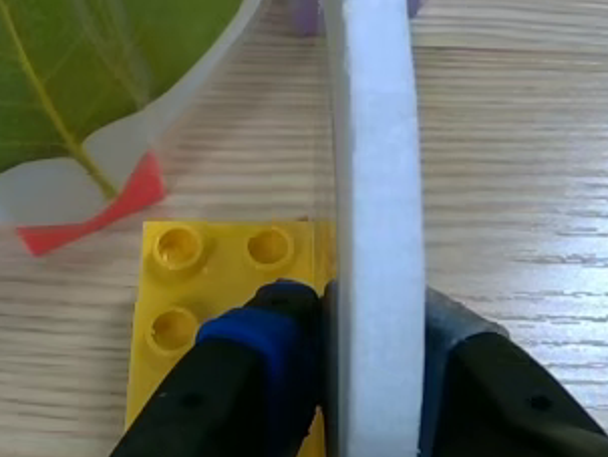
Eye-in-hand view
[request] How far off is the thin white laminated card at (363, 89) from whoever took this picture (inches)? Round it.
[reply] 4in.
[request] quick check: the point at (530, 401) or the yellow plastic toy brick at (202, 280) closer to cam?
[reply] The point at (530, 401).
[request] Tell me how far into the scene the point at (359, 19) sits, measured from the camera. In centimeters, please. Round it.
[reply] 11cm.
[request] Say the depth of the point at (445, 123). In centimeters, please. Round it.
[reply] 19cm.
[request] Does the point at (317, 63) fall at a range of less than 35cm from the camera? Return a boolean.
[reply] True
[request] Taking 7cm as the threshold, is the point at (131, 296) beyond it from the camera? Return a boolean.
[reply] True
